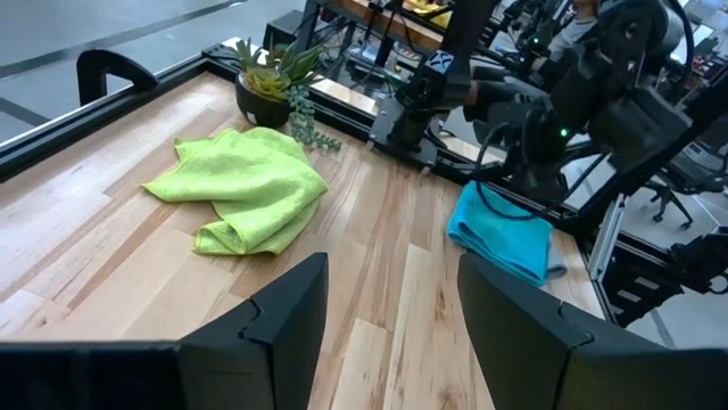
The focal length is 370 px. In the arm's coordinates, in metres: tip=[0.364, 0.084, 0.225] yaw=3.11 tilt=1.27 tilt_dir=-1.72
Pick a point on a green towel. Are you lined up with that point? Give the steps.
Green towel: pixel (246, 171)
Where the gripper would land if it went straight down: below the image
Error right in the image ≈ -0.091 m
Error up in the image ≈ 0.299 m
Image right, in the arm's axes = (cos(yaw), sin(yaw)) = (cos(3.11), sin(3.11)) = (-1.000, 0.032)
Image up, in the arm's axes = (-sin(yaw), cos(yaw)) = (-0.032, -1.000)
Move = error right × image right + error up × image up = -0.091 × (-1.000, 0.032) + 0.299 × (-0.032, -1.000) = (0.081, -0.302) m
Target = tip + move = (0.364, 0.084) + (0.081, -0.302) = (0.445, -0.218) m
Length of the move = √(0.081² + (-0.302)²) = 0.313 m
Lined up (within 0.02 m)? 0.313 ≥ 0.02, so no
